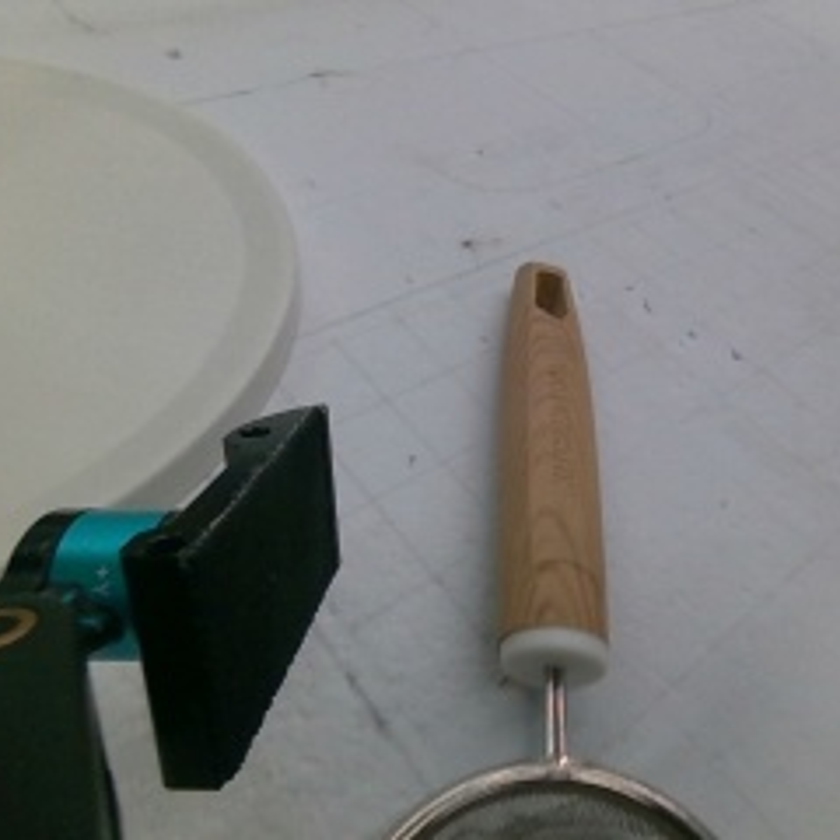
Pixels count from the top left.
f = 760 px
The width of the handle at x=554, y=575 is 2.0 centimeters.
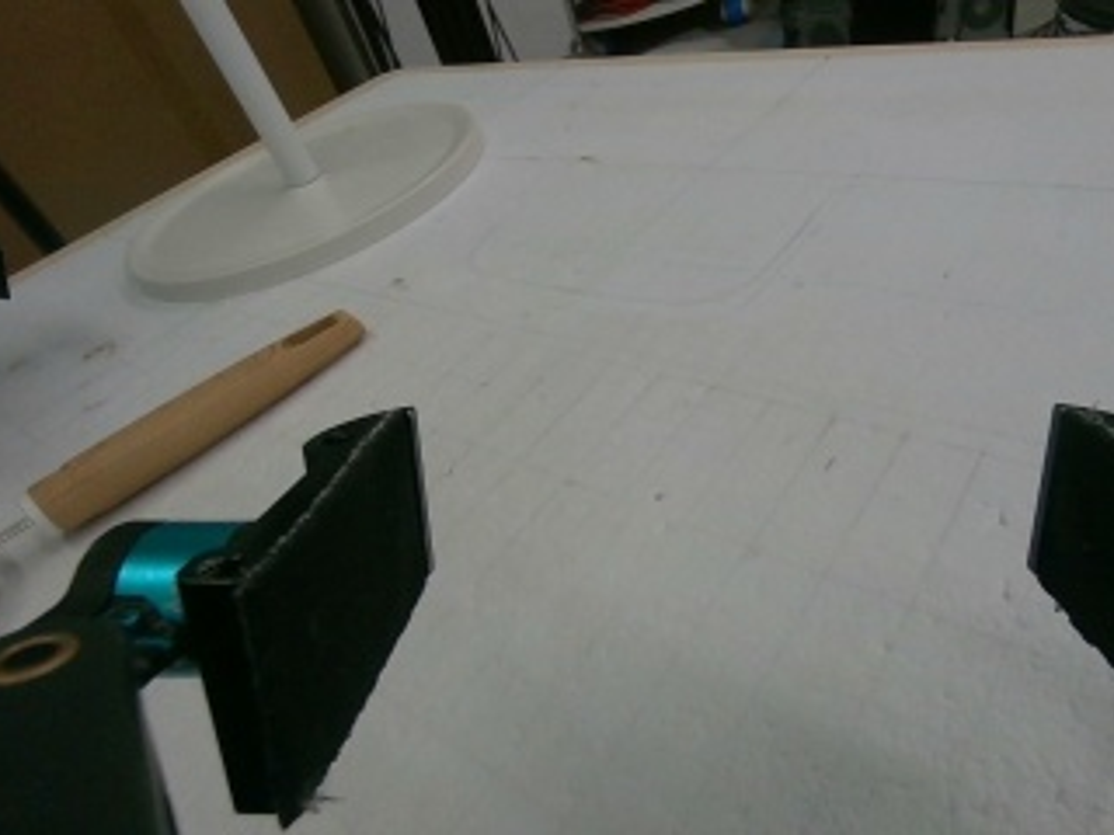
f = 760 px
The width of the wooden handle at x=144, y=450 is 2.0 centimeters.
